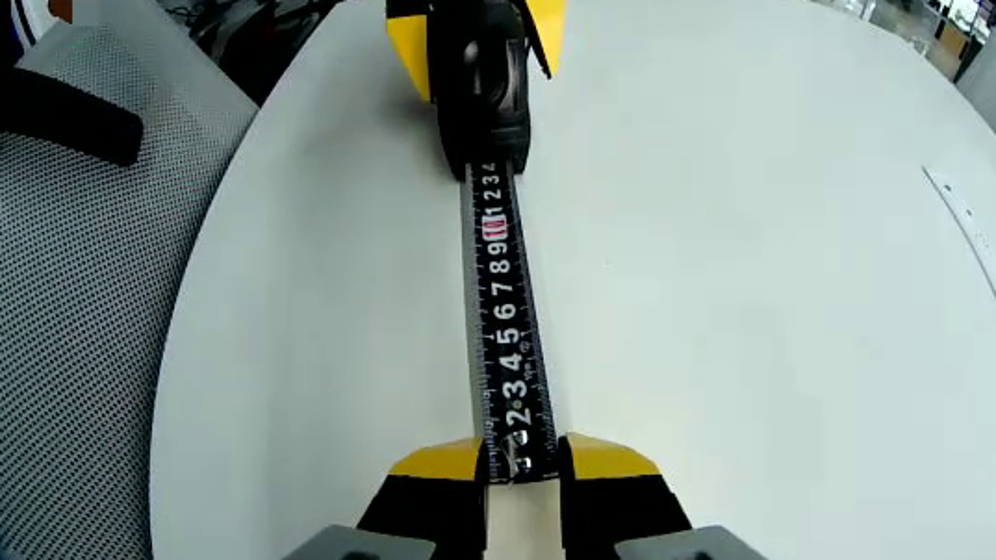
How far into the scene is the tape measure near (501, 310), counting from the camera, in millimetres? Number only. 147
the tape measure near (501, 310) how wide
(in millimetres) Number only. 24
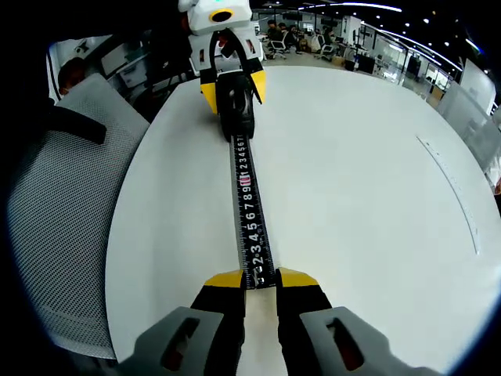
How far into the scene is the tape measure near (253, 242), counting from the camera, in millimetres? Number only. 131
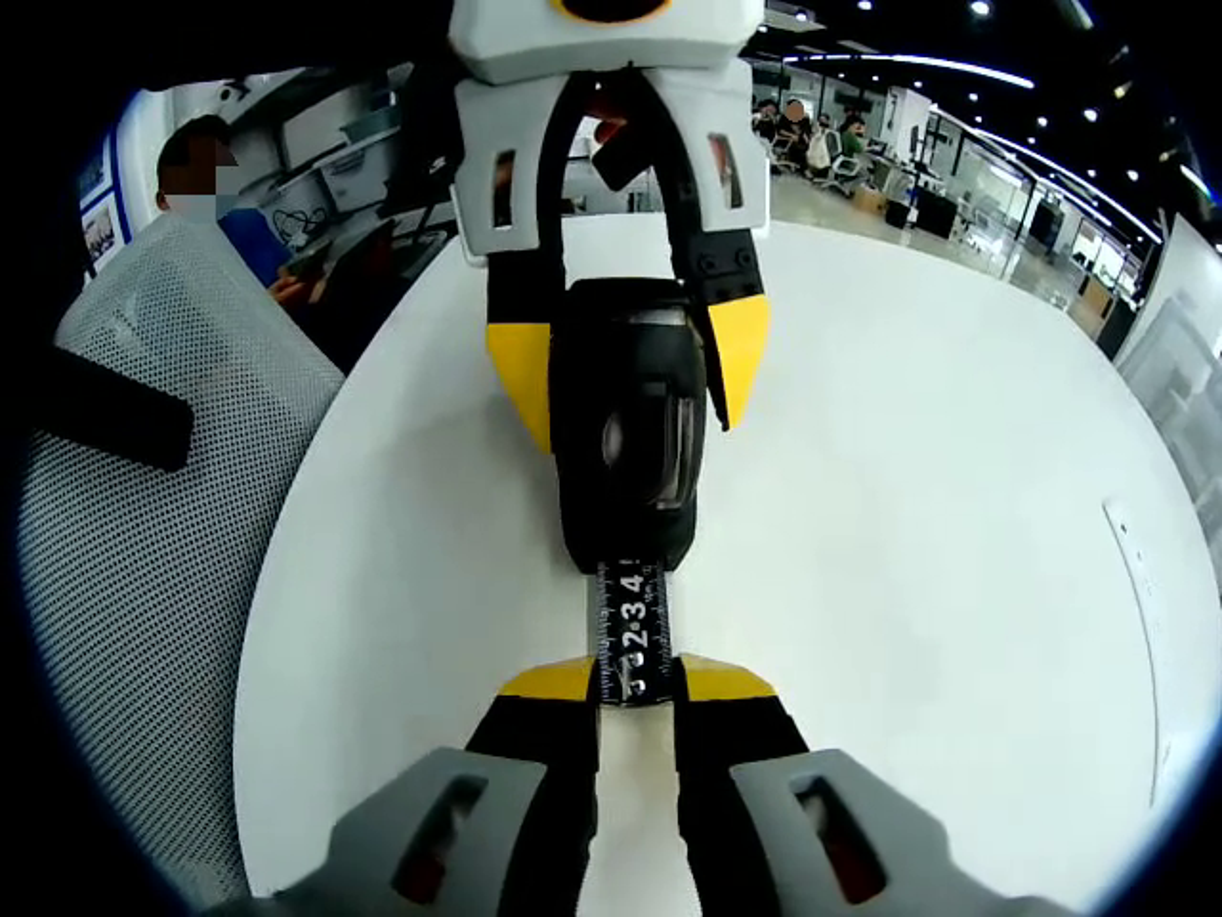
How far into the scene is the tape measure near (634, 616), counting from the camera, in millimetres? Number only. 124
